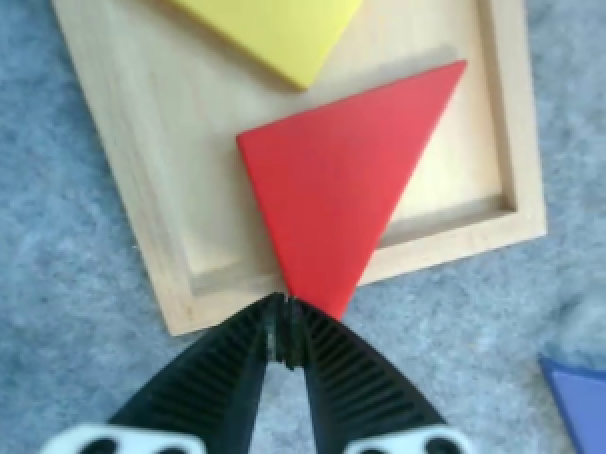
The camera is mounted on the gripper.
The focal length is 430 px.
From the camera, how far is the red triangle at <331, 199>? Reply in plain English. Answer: The red triangle at <331, 199> sits about 123 mm away.
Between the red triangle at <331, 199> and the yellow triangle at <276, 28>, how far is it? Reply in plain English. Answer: 48 mm
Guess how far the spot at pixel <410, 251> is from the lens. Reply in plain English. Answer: Depth: 132 mm.
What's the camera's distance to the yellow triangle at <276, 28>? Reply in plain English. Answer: It's about 113 mm away.
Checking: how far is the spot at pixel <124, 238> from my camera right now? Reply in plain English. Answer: Its depth is about 129 mm.
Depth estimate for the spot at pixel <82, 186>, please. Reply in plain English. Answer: It's 124 mm away.
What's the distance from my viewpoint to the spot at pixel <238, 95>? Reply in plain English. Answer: It's about 123 mm away.
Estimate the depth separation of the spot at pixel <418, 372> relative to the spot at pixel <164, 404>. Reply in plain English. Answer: 67 mm behind.
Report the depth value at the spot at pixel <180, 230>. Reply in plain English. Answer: Somewhere near 130 mm.
